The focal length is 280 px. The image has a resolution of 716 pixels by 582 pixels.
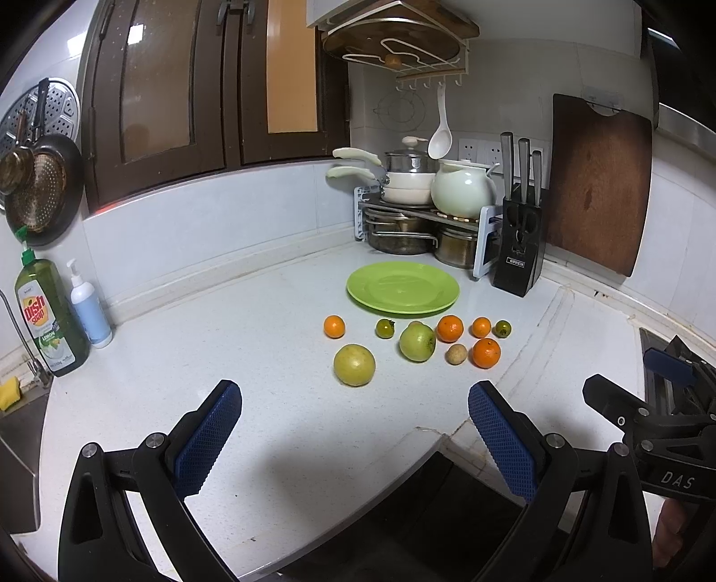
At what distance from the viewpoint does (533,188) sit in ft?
1.322

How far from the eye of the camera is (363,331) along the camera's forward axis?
0.430m

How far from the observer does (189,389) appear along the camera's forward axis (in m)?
0.315

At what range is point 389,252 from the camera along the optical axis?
0.730 meters

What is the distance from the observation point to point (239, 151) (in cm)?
56.9

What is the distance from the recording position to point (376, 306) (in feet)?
1.504

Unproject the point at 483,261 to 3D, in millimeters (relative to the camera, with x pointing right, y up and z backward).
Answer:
(277, 93, -549)

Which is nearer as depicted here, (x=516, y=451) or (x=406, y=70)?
(x=516, y=451)

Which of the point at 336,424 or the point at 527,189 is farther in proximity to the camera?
the point at 527,189

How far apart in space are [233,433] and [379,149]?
80.2 cm

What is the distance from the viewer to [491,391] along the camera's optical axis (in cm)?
9.2

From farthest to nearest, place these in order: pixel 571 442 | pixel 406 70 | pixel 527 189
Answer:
pixel 406 70
pixel 527 189
pixel 571 442

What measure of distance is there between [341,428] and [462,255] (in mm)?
512

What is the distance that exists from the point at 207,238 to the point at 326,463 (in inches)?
21.09

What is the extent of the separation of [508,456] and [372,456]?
20.6cm

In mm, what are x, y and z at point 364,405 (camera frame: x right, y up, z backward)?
(11, -117, -303)

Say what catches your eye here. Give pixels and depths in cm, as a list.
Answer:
- speckled white table [251,340]: 41.1 cm
- glossy round green plate [403,289]: 54.0 cm

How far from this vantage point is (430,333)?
353 mm
